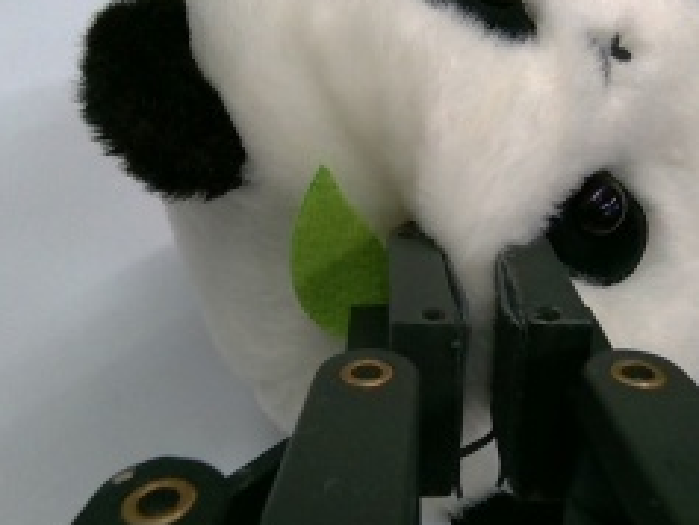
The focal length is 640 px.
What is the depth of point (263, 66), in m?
0.098
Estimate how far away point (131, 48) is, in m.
0.094
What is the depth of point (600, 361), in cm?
7.3
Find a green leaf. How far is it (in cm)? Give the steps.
Pixel: (334, 252)
Edge pixels: (293, 282), (366, 227)
Span in the image = √((366 - 293)² + (282 - 227)²) = 91 px
Actual span ≈ 1.5 cm
Depth = focal length · actual span / span in the image = 640 · 1.5 / 91 = 10.5 cm
